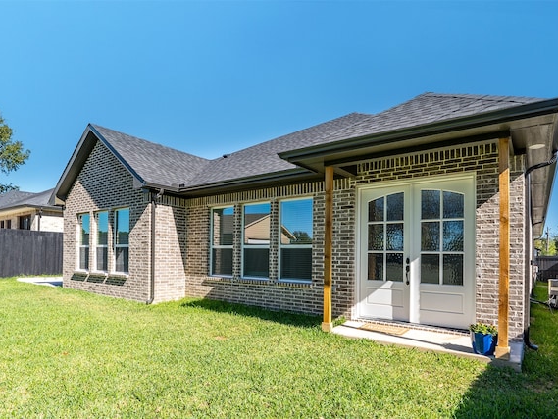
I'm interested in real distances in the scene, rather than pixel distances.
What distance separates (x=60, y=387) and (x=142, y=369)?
0.87 m

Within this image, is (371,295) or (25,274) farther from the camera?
(25,274)

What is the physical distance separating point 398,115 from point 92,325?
6836 millimetres

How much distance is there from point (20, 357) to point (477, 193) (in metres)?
7.08

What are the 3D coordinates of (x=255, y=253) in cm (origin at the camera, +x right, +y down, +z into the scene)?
(-58, 109, 858)

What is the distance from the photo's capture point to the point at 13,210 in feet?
65.8

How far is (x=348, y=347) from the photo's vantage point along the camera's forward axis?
5.07m

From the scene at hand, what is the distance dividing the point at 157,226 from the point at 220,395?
6482 mm

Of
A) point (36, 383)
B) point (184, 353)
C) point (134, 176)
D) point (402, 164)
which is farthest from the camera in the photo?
point (134, 176)

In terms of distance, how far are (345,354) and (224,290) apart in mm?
4826

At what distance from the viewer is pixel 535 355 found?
4.85 m

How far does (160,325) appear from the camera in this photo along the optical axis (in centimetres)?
670

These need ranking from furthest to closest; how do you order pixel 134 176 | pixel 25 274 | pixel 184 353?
1. pixel 25 274
2. pixel 134 176
3. pixel 184 353

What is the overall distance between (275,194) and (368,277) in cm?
289

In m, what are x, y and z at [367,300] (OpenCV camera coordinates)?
(1.65, 1.71, 6.52)

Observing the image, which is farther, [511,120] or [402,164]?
[402,164]

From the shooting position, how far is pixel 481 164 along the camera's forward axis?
542 cm

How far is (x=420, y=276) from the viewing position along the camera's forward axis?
593 cm

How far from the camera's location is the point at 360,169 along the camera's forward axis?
6.74 meters

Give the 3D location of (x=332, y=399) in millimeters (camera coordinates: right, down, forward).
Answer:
(536, 1893, 3456)

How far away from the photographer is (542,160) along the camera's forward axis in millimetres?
5996

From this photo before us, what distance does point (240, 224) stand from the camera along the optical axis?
349 inches
